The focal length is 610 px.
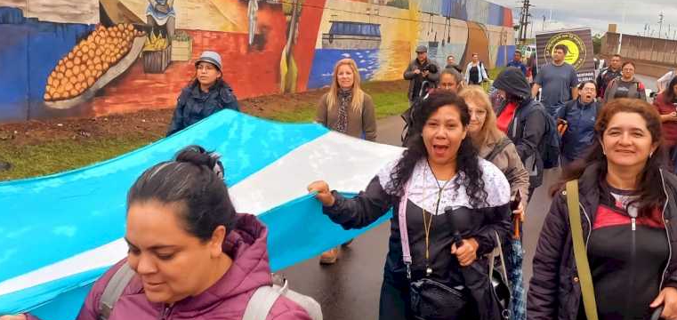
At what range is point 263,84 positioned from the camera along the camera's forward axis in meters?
16.3

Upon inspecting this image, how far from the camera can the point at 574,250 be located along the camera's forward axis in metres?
2.48

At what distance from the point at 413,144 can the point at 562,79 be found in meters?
6.69

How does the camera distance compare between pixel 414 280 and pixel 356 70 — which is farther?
pixel 356 70

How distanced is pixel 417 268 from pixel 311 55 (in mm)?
16015

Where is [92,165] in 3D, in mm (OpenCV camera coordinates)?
(-1688, 39, 4258)

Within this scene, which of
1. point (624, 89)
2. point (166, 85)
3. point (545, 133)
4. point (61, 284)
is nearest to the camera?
point (61, 284)

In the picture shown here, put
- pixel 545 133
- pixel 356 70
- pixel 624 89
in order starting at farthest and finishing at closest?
pixel 624 89
pixel 356 70
pixel 545 133

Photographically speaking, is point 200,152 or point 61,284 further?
point 61,284

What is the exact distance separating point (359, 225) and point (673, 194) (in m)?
1.43

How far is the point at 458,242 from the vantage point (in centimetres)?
278

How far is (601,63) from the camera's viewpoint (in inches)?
1056

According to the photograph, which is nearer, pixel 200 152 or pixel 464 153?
pixel 200 152

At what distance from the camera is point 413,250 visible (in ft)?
9.38

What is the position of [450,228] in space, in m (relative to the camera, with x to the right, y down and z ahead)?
(0.52, 0.32, 2.81)

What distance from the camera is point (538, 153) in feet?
15.2

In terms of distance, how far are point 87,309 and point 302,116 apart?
12.9 m

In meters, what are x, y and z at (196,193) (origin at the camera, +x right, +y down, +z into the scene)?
(-0.38, 0.09, 1.64)

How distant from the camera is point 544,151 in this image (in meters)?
4.77

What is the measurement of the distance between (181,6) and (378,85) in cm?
1175

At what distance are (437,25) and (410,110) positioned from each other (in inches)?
1004

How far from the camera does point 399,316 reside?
118 inches

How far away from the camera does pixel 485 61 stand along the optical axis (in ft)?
133
